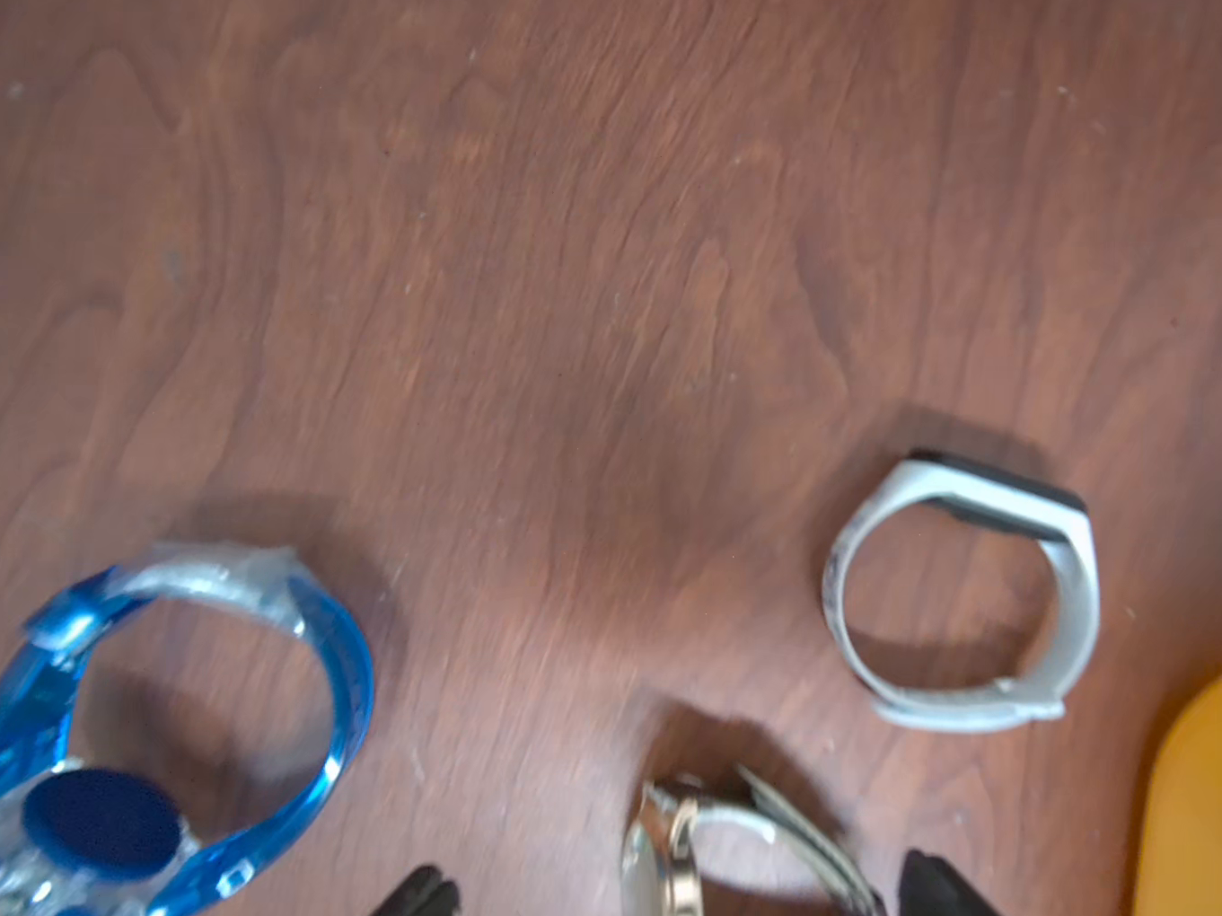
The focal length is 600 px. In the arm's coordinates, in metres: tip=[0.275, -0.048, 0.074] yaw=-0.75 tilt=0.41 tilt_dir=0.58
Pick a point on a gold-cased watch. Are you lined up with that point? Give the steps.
Gold-cased watch: at (668, 905)
Spot straight below the gripper: (664, 719)
Gap right in the image ≈ 0.000 m
Gap up in the image ≈ -0.028 m
Image right, in the arm's axes = (cos(yaw), sin(yaw)) = (cos(-0.75), sin(-0.75)) = (0.732, -0.682)
Image up, in the arm's axes = (-sin(yaw), cos(yaw)) = (0.682, 0.732)
Move = gap right · image right + gap up · image up = 0.000 · (0.732, -0.682) + (-0.028) · (0.682, 0.732) = (-0.019, -0.020) m
New position = tip + move = (0.275, -0.048) + (-0.019, -0.020) = (0.256, -0.068) m
Length of the move = √((-0.019)² + (-0.020)²) = 0.028 m
Lined up (within 0.02 m)? 0.028 ≥ 0.02, so no
